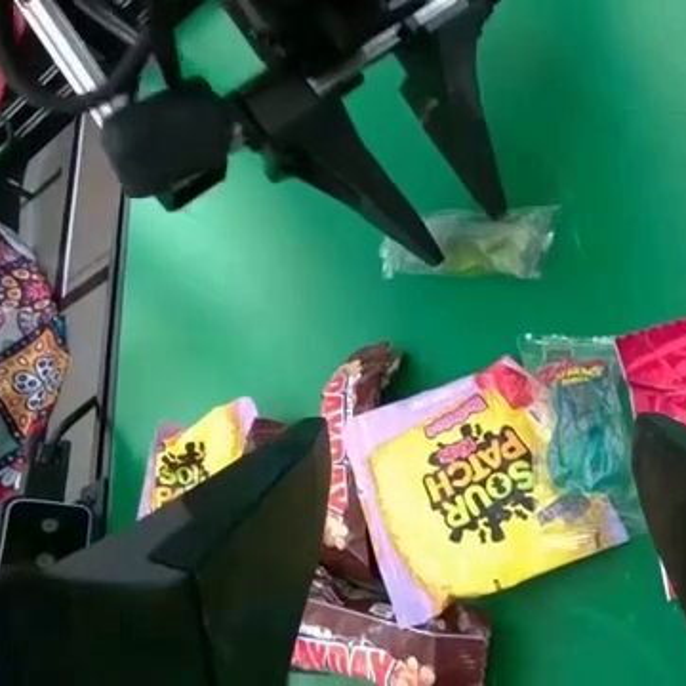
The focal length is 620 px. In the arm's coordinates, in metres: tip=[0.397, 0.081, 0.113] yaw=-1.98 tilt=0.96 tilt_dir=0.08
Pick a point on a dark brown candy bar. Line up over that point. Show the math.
Dark brown candy bar: pixel (355, 387)
Going straight down, the gripper lands at: (657, 531)
Gap right in the image ≈ -0.101 m
Gap up in the image ≈ 0.061 m
Image right, in the arm's axes = (cos(yaw), sin(yaw)) = (cos(-1.98), sin(-1.98)) = (-0.398, -0.917)
Image up, in the arm's axes = (-sin(yaw), cos(yaw)) = (0.917, -0.398)
Move = gap right × image right + gap up × image up = -0.101 × (-0.398, -0.917) + 0.061 × (0.917, -0.398) = (0.096, 0.068) m
New position = tip + move = (0.397, 0.081) + (0.096, 0.068) = (0.493, 0.149) m
Distance to move = √(0.096² + 0.068²) = 0.118 m
Lined up before moving (within 0.02 m)? 0.118 ≥ 0.02, so no
